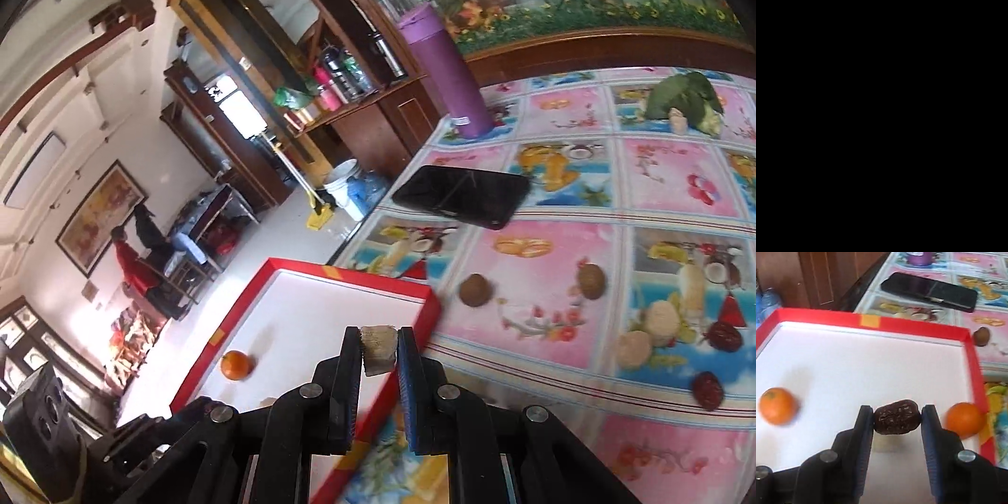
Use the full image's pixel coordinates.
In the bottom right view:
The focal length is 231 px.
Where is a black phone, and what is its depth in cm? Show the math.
Location: (929, 291)
Edge pixels: (883, 281), (977, 302)
Apparent size = √((977 − 883)² + (302 − 281)²) = 96 px
True size ≈ 17.3 cm
Depth = focal length × true size ÷ apparent size = 231 × 17.3 ÷ 96 = 41.6 cm
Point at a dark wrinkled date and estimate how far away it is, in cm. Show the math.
Location: (897, 421)
Edge pixels: (891, 402), (901, 435)
Apparent size = √((901 − 891)² + (435 − 402)²) = 34 px
True size ≈ 1.8 cm
Depth = focal length × true size ÷ apparent size = 231 × 1.8 ÷ 34 = 12.2 cm
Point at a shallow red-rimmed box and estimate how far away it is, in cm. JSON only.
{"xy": [969, 342], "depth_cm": 26.6}
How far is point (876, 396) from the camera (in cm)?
22.4
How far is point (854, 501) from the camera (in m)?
0.066
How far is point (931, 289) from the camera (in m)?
0.395
